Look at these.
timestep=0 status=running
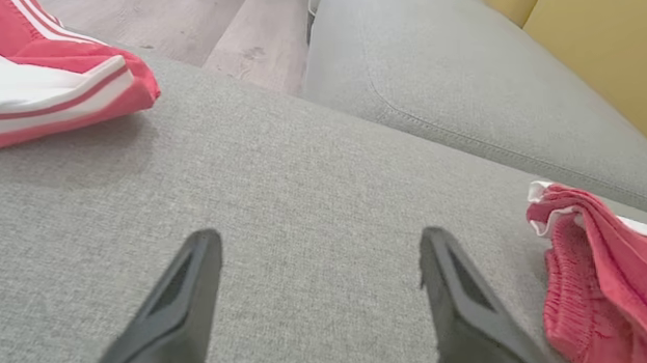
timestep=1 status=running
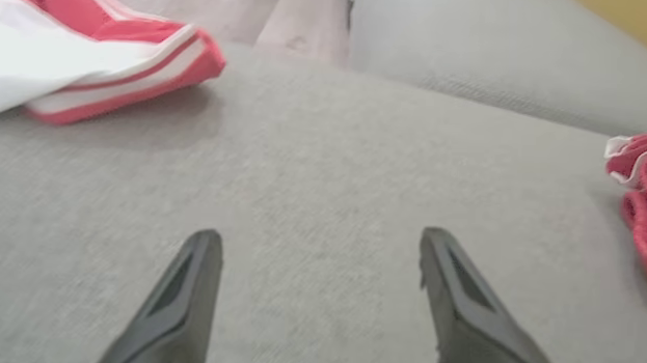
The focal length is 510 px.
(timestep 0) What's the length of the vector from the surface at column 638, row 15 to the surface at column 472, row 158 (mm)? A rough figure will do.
Estimated: 916 mm.

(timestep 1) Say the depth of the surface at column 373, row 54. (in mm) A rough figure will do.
The surface at column 373, row 54 sits about 842 mm away.

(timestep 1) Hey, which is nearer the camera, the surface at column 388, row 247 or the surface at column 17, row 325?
It looks like the surface at column 17, row 325 is nearer.

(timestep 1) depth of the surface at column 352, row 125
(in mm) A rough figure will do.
320 mm from the camera.

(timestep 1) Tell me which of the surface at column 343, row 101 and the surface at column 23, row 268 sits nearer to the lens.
That would be the surface at column 23, row 268.

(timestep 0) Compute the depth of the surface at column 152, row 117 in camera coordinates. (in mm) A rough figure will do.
Maybe 306 mm.

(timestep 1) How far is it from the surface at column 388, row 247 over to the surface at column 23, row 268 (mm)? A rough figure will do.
About 146 mm.

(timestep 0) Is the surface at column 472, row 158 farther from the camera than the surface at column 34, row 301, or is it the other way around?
The surface at column 472, row 158 is more distant.

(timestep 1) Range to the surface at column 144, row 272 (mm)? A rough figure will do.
187 mm or so.

